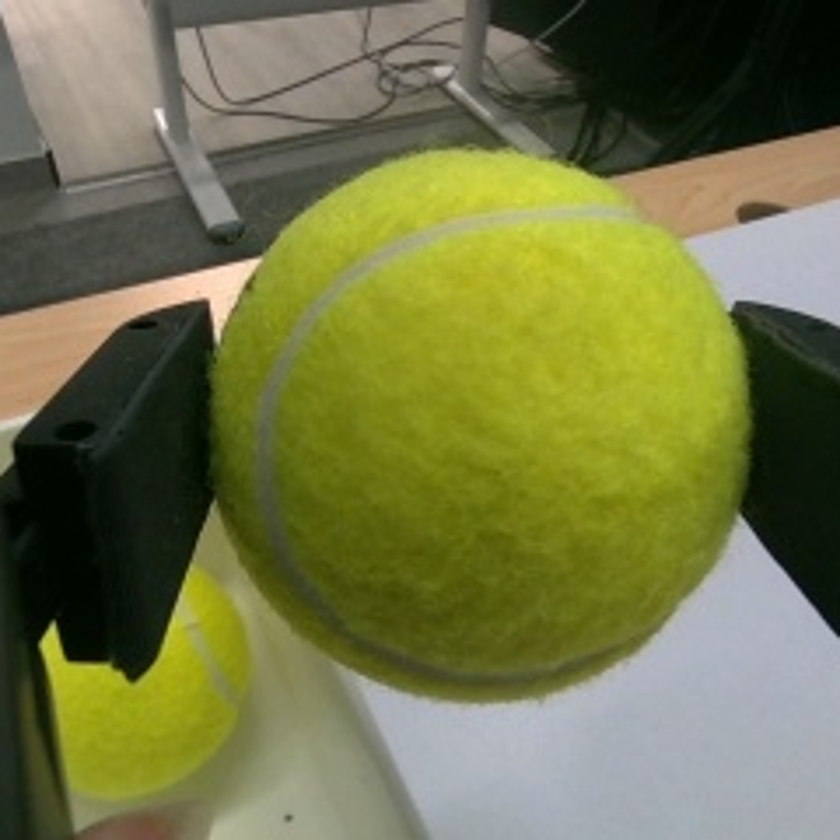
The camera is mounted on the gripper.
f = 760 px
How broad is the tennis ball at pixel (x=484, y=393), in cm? 6.5
